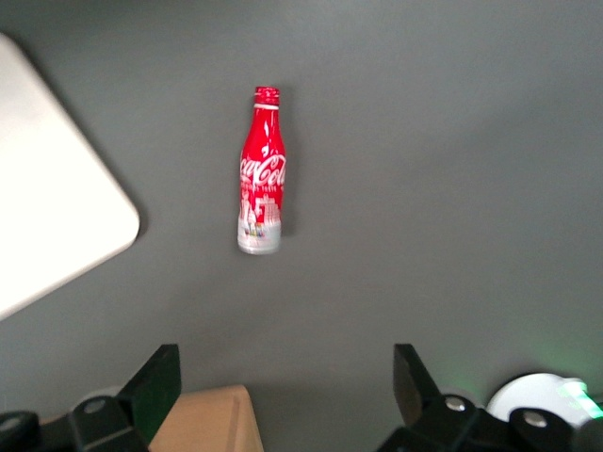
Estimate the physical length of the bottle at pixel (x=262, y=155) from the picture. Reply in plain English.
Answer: The estimate for the length of the bottle at pixel (x=262, y=155) is 186 mm.
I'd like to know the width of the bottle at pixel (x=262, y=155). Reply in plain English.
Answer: The physical width of the bottle at pixel (x=262, y=155) comes out to 49 mm.
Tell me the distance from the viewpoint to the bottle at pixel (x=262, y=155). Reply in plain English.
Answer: In this image, the depth of the bottle at pixel (x=262, y=155) is roughly 387 mm.
